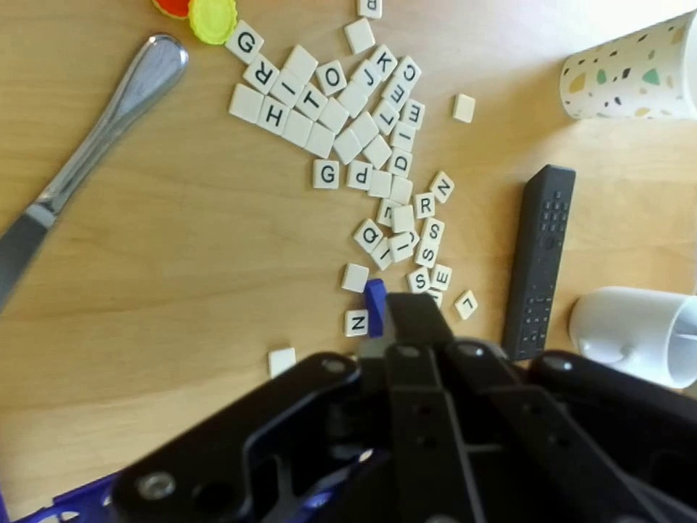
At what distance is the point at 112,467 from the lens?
31.0 cm

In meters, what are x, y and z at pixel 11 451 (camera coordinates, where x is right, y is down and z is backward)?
(-0.183, 0.103, -0.278)

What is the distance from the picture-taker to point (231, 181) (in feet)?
1.088

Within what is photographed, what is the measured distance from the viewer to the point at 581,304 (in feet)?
1.776

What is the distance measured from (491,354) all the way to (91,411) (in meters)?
0.257

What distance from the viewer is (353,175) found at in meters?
0.379

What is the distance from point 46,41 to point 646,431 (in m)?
0.304

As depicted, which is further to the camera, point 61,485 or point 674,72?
point 674,72

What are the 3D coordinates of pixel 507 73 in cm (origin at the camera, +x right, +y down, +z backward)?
(13.2, -15.7, -45.4)

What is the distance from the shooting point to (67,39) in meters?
0.272

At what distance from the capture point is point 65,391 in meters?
0.290

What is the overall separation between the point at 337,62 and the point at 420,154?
0.096m

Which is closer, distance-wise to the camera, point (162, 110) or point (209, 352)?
point (162, 110)

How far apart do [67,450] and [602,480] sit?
0.301 metres

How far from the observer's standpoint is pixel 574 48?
1.634ft

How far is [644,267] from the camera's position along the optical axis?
0.606 m

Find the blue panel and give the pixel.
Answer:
(91, 498)

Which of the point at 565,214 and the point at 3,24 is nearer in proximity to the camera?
the point at 3,24
